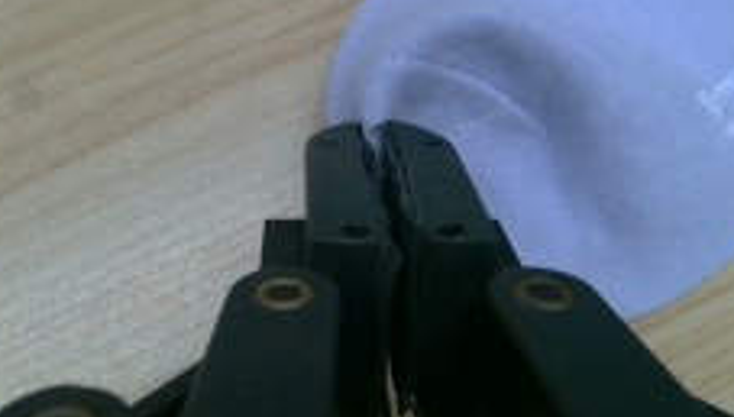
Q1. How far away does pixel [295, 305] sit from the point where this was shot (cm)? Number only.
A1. 7.0

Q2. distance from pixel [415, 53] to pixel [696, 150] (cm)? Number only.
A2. 5.5

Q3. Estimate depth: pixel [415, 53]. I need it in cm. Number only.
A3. 11.0

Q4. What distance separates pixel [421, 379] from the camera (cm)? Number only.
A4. 8.2

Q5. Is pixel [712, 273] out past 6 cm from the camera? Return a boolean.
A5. true

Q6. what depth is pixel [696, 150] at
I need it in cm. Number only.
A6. 12.9

